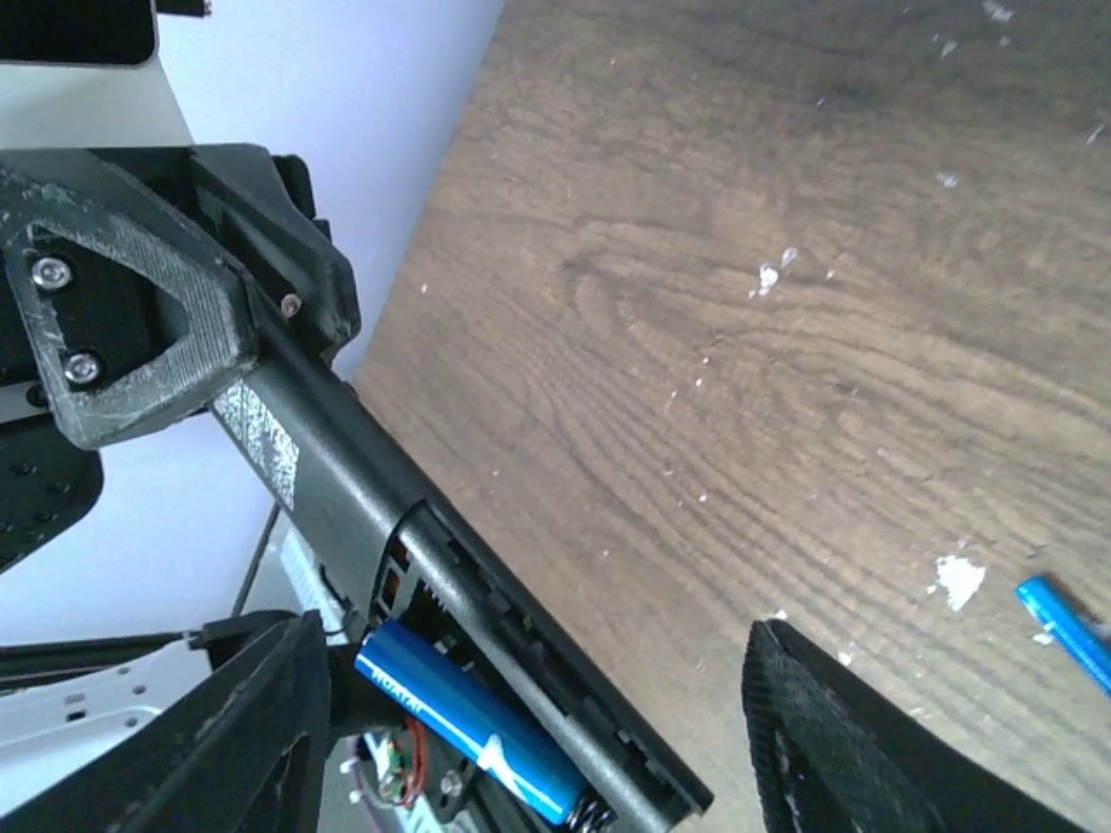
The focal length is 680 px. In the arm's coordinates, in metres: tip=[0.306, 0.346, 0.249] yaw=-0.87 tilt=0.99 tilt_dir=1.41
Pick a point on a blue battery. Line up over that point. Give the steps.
Blue battery: at (504, 741)
Going straight down, the gripper lands at: (563, 660)
Gap right in the picture ≈ -0.010 m
Gap up in the picture ≈ -0.012 m
Picture right, in the arm's axes = (cos(yaw), sin(yaw)) = (cos(-0.87), sin(-0.87)) = (0.645, -0.764)
Picture up, in the arm's axes = (-sin(yaw), cos(yaw)) = (0.764, 0.645)
Move = gap right × picture right + gap up × picture up = -0.010 × (0.645, -0.764) + (-0.012) × (0.764, 0.645) = (-0.016, 0.000) m
Target = tip + move = (0.306, 0.346) + (-0.016, 0.000) = (0.290, 0.346) m
Length of the move = √((-0.016)² + 0.000²) = 0.016 m
Lined up already (within 0.02 m)? 0.016 < 0.02, so yes
